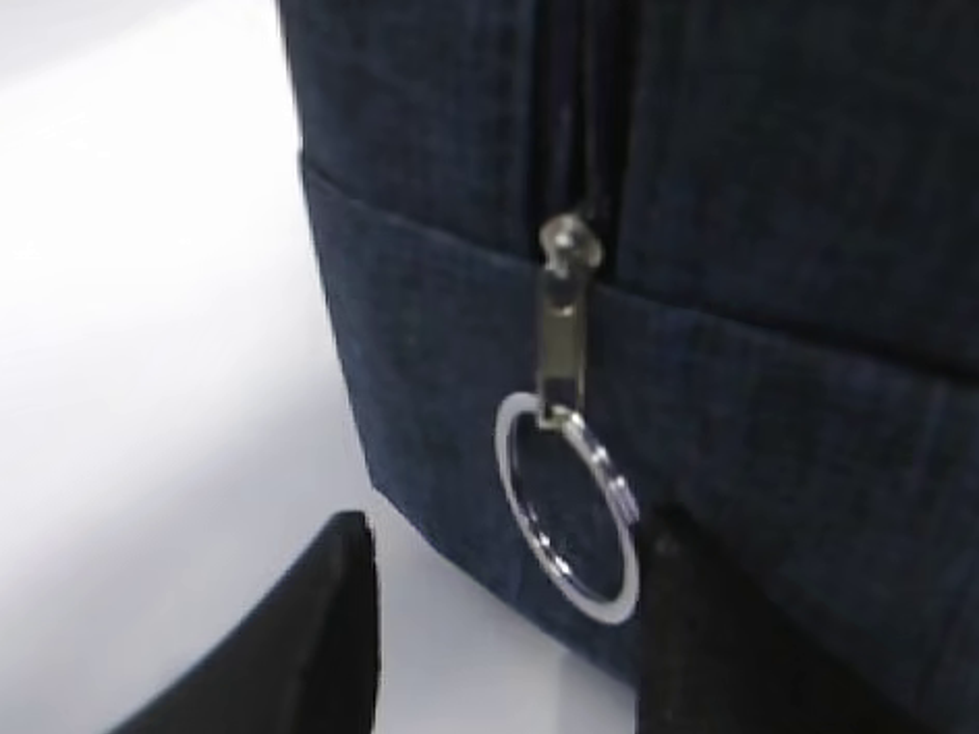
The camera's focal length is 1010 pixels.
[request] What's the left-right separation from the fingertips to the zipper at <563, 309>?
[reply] right by 7 millimetres
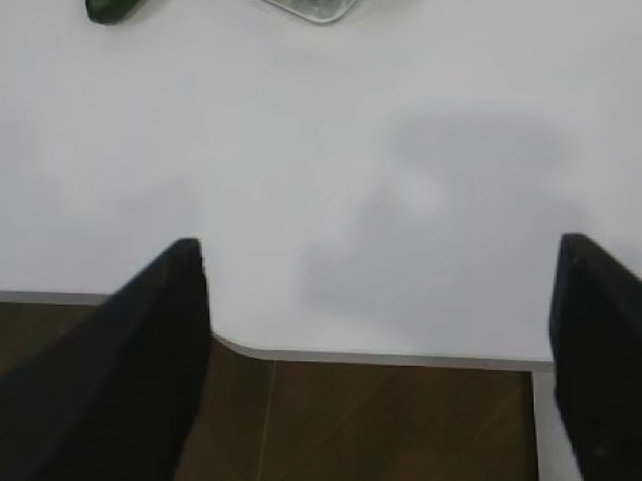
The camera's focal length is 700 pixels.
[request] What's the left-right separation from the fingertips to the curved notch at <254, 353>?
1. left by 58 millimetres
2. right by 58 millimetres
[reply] 1. left by 58 millimetres
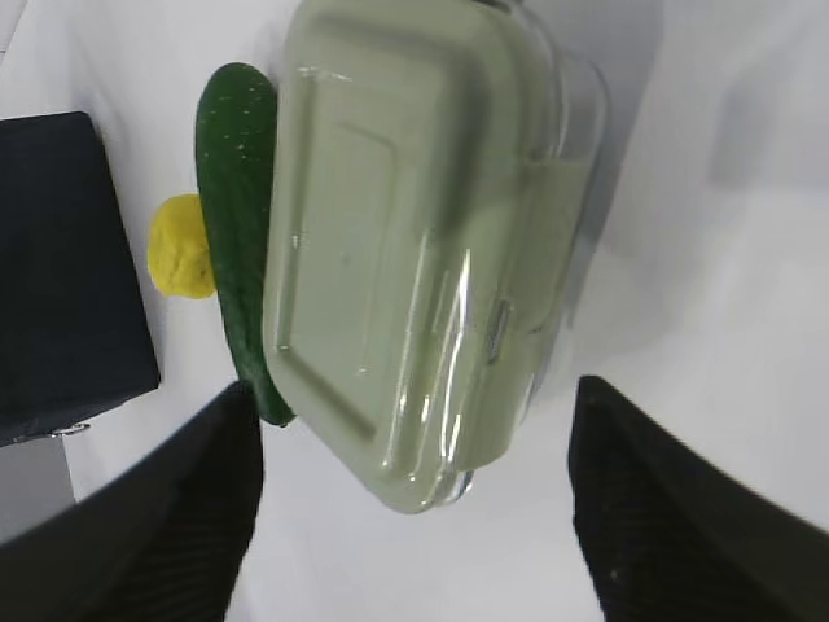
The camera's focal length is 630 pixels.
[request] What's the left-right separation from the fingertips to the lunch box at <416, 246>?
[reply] right by 2 millimetres
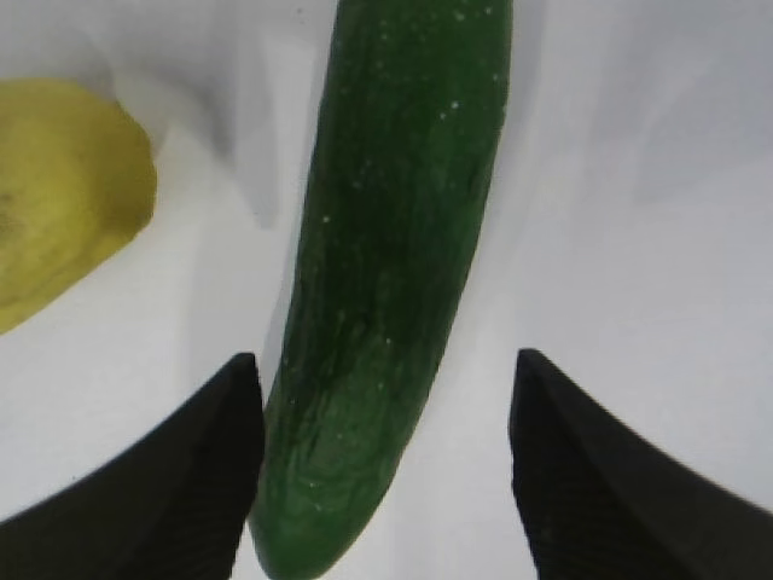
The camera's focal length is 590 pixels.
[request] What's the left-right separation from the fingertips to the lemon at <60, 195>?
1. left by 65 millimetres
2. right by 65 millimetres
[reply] 1. left by 65 millimetres
